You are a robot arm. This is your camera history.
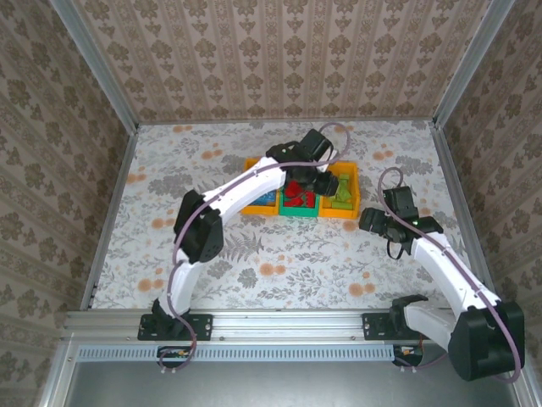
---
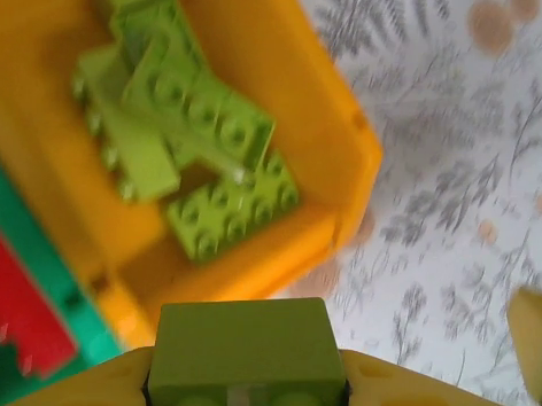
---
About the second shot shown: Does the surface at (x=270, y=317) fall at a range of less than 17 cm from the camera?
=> Yes.
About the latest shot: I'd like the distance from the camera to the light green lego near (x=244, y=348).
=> Approximately 7.7 cm.
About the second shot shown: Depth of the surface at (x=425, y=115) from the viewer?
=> Approximately 29.2 cm.
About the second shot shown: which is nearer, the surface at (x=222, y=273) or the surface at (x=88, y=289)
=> The surface at (x=88, y=289).
